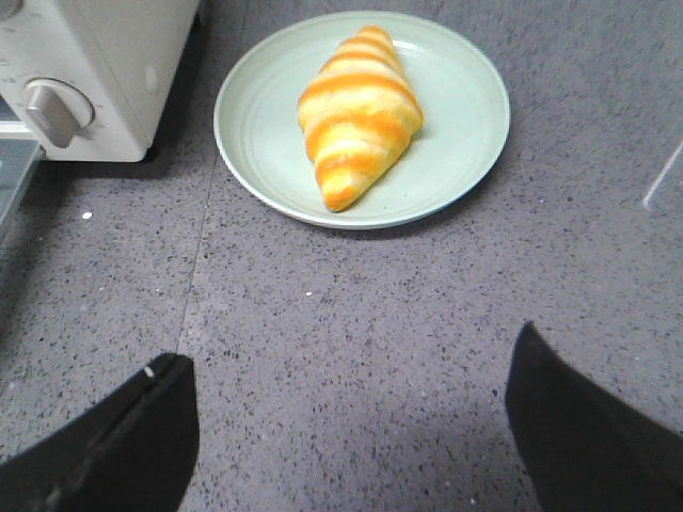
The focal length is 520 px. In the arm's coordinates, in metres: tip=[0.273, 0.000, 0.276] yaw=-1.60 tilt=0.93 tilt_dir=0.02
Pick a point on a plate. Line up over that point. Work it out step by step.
Plate: pixel (461, 93)
Where the gripper would land: (375, 495)
Gap right in the picture: about 0.074 m
Gap up in the picture: about 0.256 m
Picture right, in the arm's axes = (cos(yaw), sin(yaw)) = (cos(-1.60), sin(-1.60)) = (-0.029, -1.000)
Picture up, in the arm's axes = (-sin(yaw), cos(yaw)) = (1.000, -0.029)
Move = gap right * picture right + gap up * picture up = 0.074 * (-0.029, -1.000) + 0.256 * (1.000, -0.029) = (0.254, -0.081) m
Target = tip + move = (0.273, 0.000) + (0.254, -0.081) = (0.527, -0.081) m
Length of the move = sqrt(0.254^2 + (-0.081)^2) = 0.267 m
Already lined up (within 0.02 m)? 0.267 >= 0.02, so no
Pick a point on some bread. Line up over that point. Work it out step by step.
Bread: pixel (359, 107)
Where the gripper would land: (375, 495)
Gap right in the picture: about 0.001 m
Gap up in the picture: about 0.210 m
Picture right, in the arm's axes = (cos(yaw), sin(yaw)) = (cos(-1.60), sin(-1.60)) = (-0.029, -1.000)
Picture up, in the arm's axes = (-sin(yaw), cos(yaw)) = (1.000, -0.029)
Move = gap right * picture right + gap up * picture up = 0.001 * (-0.029, -1.000) + 0.210 * (1.000, -0.029) = (0.210, -0.007) m
Target = tip + move = (0.273, 0.000) + (0.210, -0.007) = (0.483, -0.007) m
Length of the move = sqrt(0.210^2 + (-0.007)^2) = 0.210 m
Already lined up (within 0.02 m)? 0.210 >= 0.02, so no
